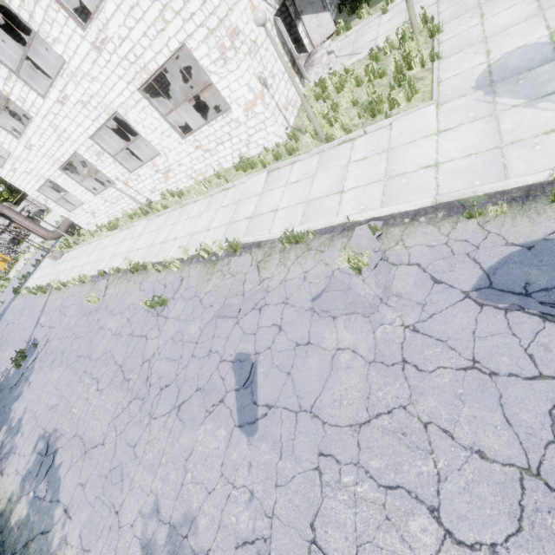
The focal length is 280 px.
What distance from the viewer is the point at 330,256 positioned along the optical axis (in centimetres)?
573

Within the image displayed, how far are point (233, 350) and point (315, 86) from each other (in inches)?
424

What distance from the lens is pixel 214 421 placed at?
5.24 meters

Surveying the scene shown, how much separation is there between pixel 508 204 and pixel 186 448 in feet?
22.7

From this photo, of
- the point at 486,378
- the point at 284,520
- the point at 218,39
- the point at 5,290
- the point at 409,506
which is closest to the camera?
the point at 409,506

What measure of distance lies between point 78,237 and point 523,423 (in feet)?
90.8

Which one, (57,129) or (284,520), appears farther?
(57,129)

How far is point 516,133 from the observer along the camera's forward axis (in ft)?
15.9

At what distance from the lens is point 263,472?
4.23 meters

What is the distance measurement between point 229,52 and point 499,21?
6927 mm

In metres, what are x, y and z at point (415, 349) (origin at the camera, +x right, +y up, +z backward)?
(1.96, -1.01, -3.94)

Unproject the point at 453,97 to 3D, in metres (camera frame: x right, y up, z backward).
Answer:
(3.96, 4.06, -6.26)

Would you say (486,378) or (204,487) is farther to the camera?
(204,487)

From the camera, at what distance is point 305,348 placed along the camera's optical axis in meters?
4.96

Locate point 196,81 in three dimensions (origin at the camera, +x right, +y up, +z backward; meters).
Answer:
(-5.41, 13.12, -18.53)

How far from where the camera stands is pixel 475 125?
5469 mm

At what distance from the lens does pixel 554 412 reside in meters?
2.87

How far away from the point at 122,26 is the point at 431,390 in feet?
39.3

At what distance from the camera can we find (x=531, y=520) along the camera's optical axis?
259 cm

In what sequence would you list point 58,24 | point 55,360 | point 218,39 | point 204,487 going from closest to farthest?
point 204,487 → point 218,39 → point 58,24 → point 55,360

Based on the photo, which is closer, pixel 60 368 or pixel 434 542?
pixel 434 542

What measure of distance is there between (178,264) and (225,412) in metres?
5.64

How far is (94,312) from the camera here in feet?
38.5
